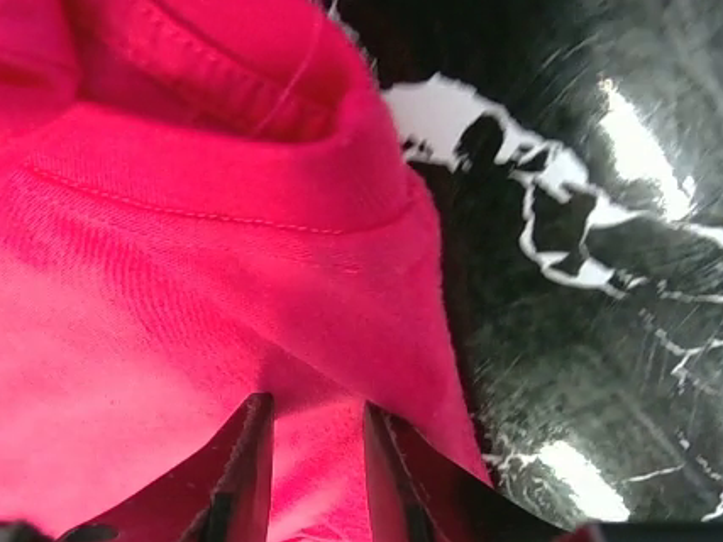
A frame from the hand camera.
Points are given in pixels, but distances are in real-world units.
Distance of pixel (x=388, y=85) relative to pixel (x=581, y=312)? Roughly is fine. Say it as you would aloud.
Six centimetres.
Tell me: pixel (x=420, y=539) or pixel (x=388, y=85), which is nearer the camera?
Pixel (x=420, y=539).
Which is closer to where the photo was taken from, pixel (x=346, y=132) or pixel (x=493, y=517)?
Pixel (x=493, y=517).
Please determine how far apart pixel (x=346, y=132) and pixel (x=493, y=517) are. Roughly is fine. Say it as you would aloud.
Six centimetres.
